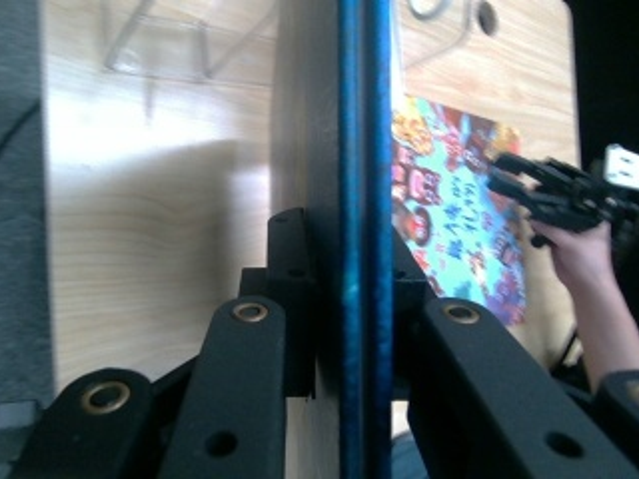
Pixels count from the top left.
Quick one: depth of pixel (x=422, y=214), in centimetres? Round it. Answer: Somewhere near 49 centimetres.
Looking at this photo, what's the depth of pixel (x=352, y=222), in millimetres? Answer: 71 millimetres from the camera.
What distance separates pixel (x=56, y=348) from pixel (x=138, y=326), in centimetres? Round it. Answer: Estimated: 6 centimetres.
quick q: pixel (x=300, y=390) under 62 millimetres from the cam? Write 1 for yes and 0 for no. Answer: 0
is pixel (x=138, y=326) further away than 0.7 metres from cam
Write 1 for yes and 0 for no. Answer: 0
